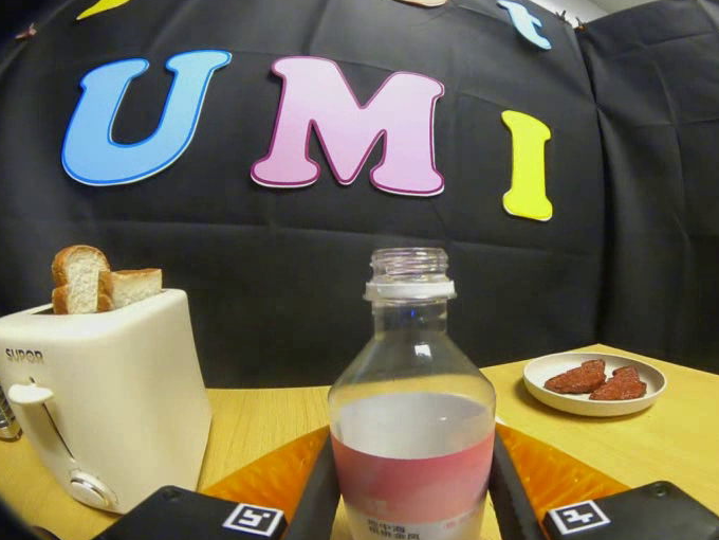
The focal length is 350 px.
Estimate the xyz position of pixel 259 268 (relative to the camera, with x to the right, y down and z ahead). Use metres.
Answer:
(-0.152, -0.004, 0.512)

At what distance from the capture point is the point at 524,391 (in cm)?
38.7

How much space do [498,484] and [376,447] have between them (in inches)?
1.87

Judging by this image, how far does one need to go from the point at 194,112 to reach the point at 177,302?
0.401 meters

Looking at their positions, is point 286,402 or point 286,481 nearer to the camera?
point 286,481

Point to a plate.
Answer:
(544, 380)

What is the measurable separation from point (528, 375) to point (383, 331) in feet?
1.215

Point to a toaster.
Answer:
(99, 399)

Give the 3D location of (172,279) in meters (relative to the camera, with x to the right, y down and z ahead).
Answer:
(-0.282, 0.012, 0.468)

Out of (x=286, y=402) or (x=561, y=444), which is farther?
(x=286, y=402)

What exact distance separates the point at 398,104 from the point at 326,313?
1.500 feet

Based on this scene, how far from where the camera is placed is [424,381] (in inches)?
3.94

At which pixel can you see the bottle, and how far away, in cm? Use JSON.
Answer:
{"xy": [411, 442], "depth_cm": 9.2}

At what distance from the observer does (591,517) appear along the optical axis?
4.9 centimetres

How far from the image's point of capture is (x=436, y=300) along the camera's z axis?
0.357ft

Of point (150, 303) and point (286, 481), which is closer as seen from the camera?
point (286, 481)

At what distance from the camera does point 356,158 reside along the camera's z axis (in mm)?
563

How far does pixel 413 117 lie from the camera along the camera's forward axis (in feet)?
1.965

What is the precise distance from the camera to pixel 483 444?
0.314 feet

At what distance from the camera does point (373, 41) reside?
1.882 ft
